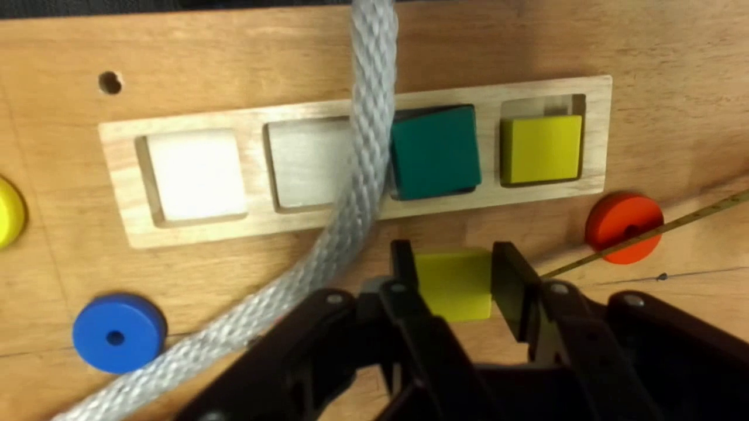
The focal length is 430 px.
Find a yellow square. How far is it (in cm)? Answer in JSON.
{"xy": [539, 144], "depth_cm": 18.6}
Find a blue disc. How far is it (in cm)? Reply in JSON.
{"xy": [118, 326], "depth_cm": 19.4}
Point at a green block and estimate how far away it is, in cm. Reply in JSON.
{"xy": [435, 148], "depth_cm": 17.3}
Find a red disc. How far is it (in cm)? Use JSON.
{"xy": [628, 214], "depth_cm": 21.0}
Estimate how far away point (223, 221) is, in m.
0.18
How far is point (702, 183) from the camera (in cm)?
22.3
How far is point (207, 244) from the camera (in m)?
0.20
